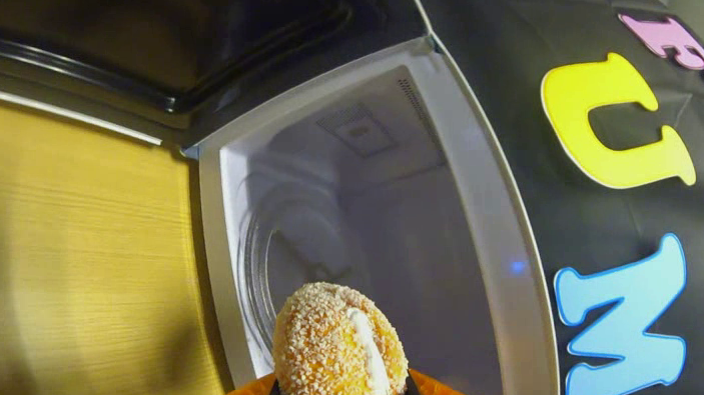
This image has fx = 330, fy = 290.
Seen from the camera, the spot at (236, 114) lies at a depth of 245 millimeters.
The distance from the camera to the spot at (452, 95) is 191 millimeters.
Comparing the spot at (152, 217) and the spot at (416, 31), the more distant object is the spot at (152, 217).
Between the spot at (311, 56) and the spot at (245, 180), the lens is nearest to the spot at (311, 56).
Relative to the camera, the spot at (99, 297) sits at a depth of 160 millimeters.
